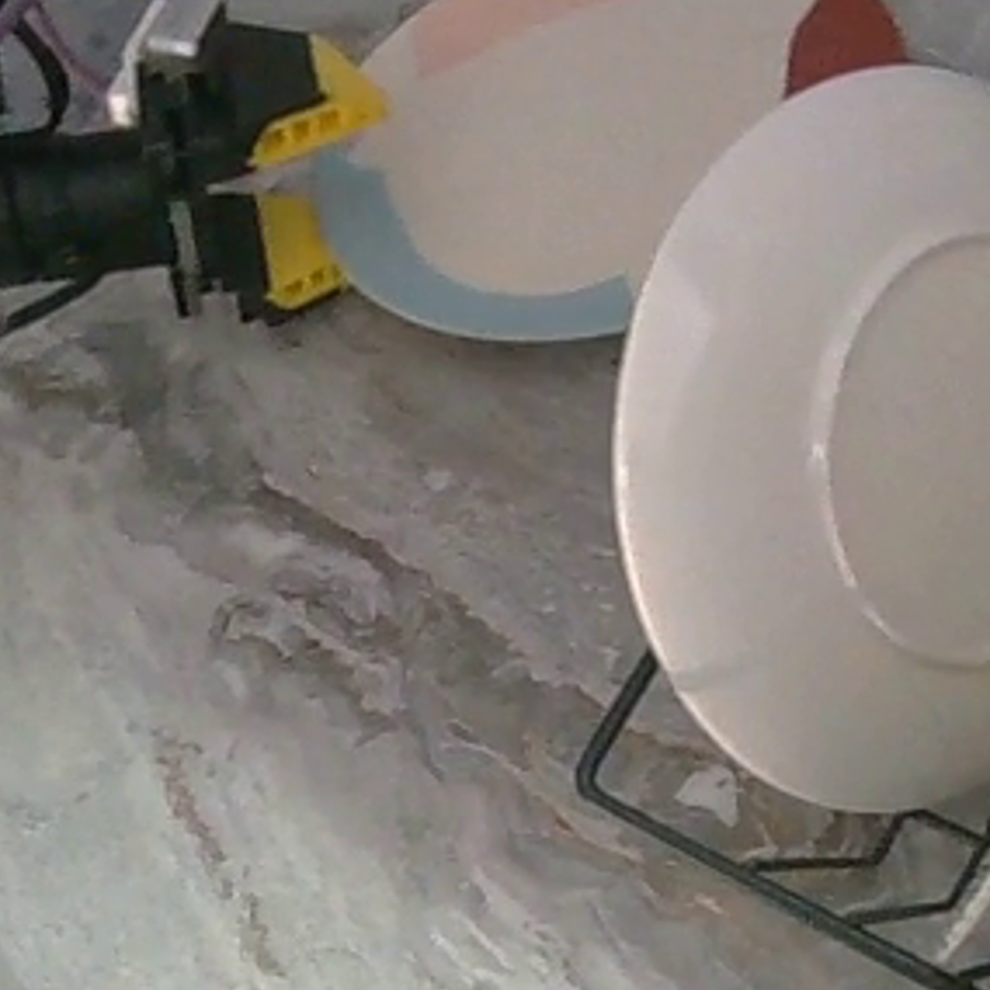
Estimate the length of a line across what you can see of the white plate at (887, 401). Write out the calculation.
Real size ≈ 19.5 cm
Edges: (842, 808), (925, 66)
Size in the image = √((925 − 842)² + (808 − 66)²) = 747 px
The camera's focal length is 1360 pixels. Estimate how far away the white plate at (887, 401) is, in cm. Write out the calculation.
Distance = focal length × real size ÷ size in the image = 1360 × 19.5 ÷ 747 = 35.5 cm
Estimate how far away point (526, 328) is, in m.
0.551
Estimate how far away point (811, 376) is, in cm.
32.5
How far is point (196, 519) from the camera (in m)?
0.601
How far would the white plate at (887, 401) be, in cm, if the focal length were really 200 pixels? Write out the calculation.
Distance = focal length × real size ÷ size in the image = 200 × 19.5 ÷ 747 = 5.2 cm
